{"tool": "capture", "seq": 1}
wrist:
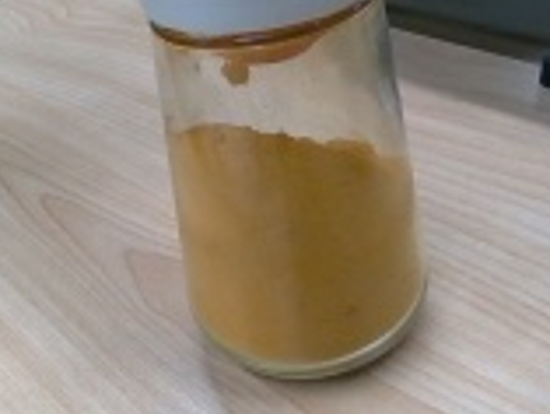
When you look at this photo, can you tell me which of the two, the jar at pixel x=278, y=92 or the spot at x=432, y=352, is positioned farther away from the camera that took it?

spot at x=432, y=352

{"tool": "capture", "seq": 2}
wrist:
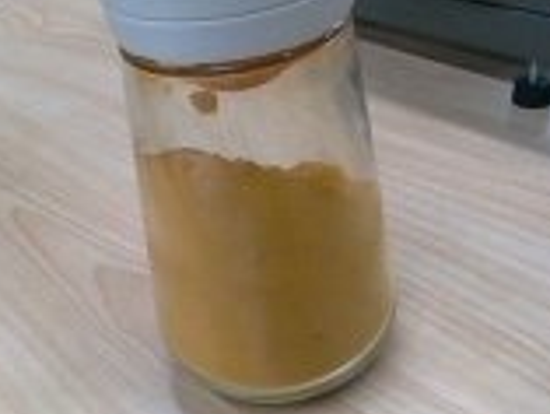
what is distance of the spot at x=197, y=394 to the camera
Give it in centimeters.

20.3

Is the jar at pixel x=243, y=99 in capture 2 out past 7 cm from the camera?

Yes

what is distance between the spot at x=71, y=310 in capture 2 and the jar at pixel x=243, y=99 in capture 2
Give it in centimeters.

11.7

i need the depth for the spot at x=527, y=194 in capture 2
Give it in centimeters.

26.0

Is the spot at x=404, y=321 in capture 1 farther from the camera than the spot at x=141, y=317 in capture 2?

No

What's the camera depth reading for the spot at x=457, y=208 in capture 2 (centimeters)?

25.9

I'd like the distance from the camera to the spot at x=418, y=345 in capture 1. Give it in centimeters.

20.3

